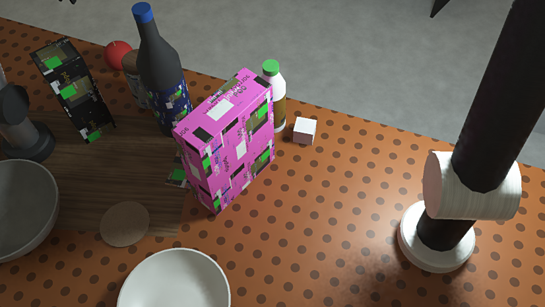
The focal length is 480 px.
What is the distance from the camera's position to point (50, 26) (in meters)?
2.212

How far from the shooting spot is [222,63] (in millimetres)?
2064

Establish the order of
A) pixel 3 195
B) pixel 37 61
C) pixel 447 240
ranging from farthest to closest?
pixel 3 195, pixel 37 61, pixel 447 240

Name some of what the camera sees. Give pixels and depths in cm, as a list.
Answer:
- coaster [125,224]: 86.2 cm
- bowl [12,209]: 88.3 cm
- box [74,88]: 84.8 cm

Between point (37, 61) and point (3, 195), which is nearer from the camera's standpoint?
point (37, 61)

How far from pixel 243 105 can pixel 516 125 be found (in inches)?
14.83

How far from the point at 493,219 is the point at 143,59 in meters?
0.596

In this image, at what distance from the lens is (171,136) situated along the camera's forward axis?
0.965 meters

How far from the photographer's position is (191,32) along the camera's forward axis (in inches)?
85.53

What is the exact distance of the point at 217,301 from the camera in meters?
0.775

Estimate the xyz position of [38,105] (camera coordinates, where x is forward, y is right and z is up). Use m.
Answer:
(1.023, -0.506, 0.104)

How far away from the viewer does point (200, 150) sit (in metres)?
0.689

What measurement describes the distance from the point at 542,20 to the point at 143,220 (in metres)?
0.689

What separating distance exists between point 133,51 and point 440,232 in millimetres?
655

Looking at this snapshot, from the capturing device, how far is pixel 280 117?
93.3 cm

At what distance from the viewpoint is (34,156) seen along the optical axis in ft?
3.006

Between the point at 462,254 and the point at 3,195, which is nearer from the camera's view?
the point at 462,254

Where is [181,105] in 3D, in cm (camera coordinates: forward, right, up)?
(89.8, -17.2, 9.1)
